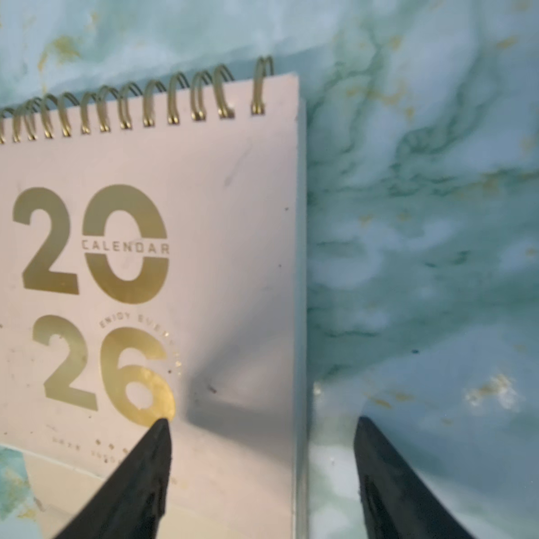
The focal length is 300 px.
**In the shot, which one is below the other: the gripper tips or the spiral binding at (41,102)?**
The gripper tips.

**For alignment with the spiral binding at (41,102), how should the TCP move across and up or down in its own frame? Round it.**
Left by 7 cm, then up by 9 cm.

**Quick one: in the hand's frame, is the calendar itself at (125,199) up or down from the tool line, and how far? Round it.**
Up by 6 cm.

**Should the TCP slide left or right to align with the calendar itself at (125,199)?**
Left.

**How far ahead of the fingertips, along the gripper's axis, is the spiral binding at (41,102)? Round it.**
5 cm.

